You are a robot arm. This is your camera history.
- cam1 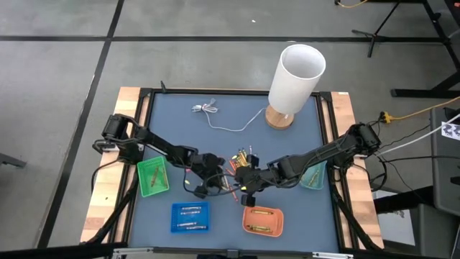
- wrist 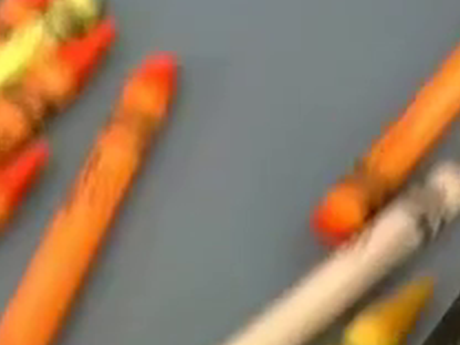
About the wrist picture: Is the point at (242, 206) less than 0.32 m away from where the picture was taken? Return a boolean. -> True
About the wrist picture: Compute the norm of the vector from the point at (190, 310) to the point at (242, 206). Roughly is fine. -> Looks like 0.02 m.
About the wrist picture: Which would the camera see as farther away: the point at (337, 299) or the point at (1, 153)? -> I'd go with the point at (1, 153).
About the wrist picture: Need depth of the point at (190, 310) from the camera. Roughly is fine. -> The depth is 0.13 m.
